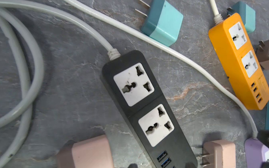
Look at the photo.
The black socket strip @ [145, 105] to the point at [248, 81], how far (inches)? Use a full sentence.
The estimated distance from the point at [248, 81] to the black socket strip @ [145, 105] is 7 inches.
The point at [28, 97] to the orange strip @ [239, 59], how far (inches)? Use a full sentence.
The estimated distance from the orange strip @ [239, 59] to the point at [28, 97] is 11 inches.
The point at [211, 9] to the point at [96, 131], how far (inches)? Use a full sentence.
The estimated distance from the point at [96, 131] to the point at [211, 9] is 10 inches.
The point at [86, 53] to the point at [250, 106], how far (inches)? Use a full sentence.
The estimated distance from the point at [250, 106] to the point at [86, 53] is 11 inches.
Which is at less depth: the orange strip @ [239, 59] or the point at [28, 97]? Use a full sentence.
In the depth comparison of the orange strip @ [239, 59] and the point at [28, 97], the closer one is the point at [28, 97].
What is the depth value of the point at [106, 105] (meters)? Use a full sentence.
The camera sees the point at [106, 105] at a depth of 0.17 meters.
